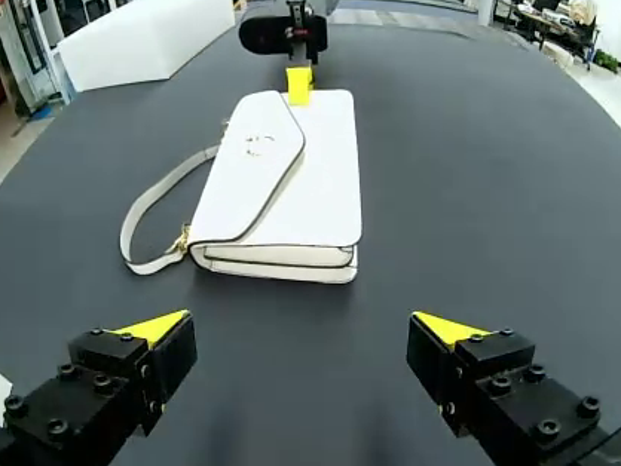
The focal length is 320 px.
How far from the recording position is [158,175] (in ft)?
1.162

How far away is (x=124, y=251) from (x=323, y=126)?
23.9 cm

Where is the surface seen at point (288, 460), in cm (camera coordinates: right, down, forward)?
(-1.3, 15.9, 17.7)

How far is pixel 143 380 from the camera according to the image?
0.069m

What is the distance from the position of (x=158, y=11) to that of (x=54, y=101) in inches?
121.69

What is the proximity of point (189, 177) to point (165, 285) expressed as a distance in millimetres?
144

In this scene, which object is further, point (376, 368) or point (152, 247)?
point (152, 247)

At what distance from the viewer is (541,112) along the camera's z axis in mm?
449

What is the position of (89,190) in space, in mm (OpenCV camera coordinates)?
(-295, -52, 344)

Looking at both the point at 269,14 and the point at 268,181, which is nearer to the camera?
the point at 268,181

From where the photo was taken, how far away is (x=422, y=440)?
18.1 cm

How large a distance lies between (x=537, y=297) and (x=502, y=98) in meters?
0.411

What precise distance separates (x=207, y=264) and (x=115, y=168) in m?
0.241

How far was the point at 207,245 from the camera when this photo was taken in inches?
9.07

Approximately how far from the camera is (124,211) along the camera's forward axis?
1.045ft

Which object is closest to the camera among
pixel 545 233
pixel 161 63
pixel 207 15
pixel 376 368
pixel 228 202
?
pixel 376 368

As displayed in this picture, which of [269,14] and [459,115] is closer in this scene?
[269,14]

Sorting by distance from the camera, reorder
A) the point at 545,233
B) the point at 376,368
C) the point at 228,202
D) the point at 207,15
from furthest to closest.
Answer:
the point at 207,15, the point at 545,233, the point at 228,202, the point at 376,368

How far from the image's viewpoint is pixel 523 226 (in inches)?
11.50

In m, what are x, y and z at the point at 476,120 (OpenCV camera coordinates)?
(0.258, -0.168, 0.416)

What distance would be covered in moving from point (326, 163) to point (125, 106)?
457mm

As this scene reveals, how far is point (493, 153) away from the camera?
36.7 centimetres

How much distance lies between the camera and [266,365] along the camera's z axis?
22.1 centimetres
